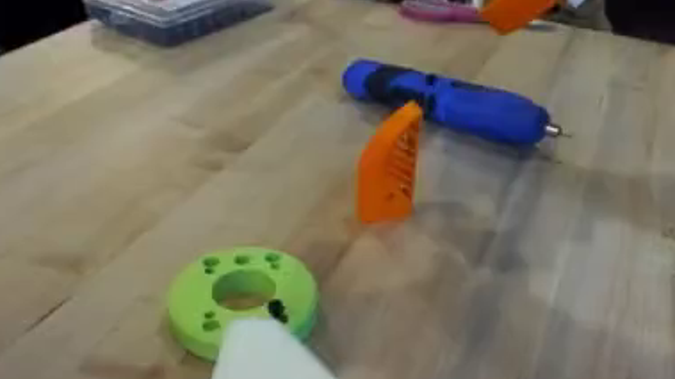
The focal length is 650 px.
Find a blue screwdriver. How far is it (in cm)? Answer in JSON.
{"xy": [494, 114], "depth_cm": 58.5}
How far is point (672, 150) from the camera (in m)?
0.630
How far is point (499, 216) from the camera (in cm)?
51.4
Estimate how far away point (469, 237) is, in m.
0.489
